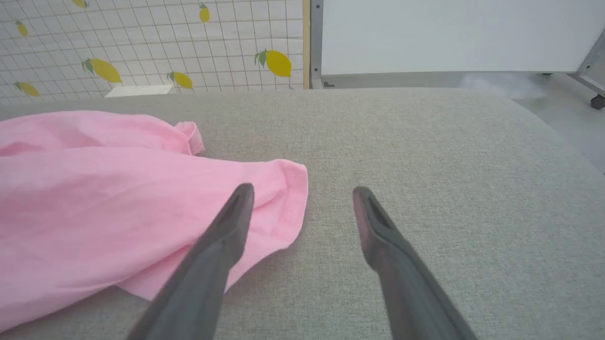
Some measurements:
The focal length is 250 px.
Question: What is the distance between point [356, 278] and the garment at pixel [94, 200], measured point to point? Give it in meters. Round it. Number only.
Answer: 0.18

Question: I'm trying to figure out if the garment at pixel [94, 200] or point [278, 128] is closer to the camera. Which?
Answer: garment at pixel [94, 200]

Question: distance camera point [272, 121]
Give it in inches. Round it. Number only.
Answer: 12

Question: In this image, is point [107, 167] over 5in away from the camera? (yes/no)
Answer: yes

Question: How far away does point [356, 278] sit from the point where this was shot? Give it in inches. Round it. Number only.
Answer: 7

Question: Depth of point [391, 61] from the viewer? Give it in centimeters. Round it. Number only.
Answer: 101

